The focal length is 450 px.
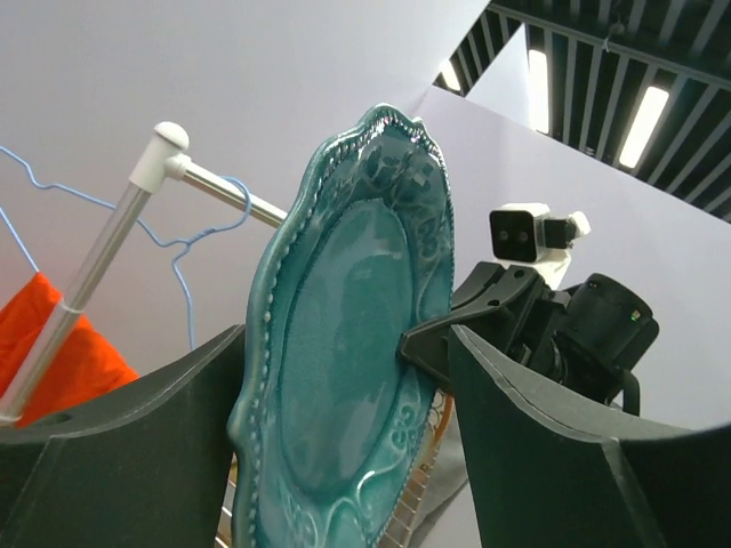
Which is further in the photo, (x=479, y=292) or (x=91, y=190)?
(x=91, y=190)

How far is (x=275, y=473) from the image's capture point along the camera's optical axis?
0.443ft

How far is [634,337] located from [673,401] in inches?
21.25

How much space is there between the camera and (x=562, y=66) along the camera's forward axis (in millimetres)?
2817

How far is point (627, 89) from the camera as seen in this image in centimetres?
271.3

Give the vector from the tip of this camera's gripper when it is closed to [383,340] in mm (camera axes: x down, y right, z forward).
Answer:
(14, 14, 88)

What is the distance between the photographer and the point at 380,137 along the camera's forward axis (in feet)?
0.540

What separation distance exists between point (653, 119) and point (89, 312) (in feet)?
10.438

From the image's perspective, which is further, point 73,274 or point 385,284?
point 73,274

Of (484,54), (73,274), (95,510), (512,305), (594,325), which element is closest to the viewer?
(95,510)

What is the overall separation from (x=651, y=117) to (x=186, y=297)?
9.911 feet

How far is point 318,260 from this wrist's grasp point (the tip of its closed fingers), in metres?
0.031

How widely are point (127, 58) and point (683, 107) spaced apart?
3086mm

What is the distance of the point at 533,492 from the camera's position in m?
0.075

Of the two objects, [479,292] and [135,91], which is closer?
[479,292]

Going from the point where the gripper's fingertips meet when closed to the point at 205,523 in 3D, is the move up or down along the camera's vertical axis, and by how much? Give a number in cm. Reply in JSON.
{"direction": "down", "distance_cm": 4.0}

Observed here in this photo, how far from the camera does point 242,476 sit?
0.368ft

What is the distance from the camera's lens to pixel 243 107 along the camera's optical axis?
65.3 centimetres

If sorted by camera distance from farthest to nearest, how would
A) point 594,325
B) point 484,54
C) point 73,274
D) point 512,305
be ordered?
point 484,54
point 73,274
point 594,325
point 512,305

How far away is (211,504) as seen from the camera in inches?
4.40

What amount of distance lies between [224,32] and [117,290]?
39.1 cm

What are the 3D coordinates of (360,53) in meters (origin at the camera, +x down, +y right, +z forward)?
(-0.397, -0.014, 0.779)

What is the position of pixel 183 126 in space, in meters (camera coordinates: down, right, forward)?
(-0.205, -0.247, 0.593)

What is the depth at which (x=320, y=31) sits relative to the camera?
0.686 metres

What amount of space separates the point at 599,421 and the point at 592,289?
324 mm

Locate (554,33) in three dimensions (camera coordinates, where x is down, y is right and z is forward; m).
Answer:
(-1.508, 1.141, 2.714)

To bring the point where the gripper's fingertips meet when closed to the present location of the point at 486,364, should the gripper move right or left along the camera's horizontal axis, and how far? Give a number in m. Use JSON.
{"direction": "right", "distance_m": 0.034}
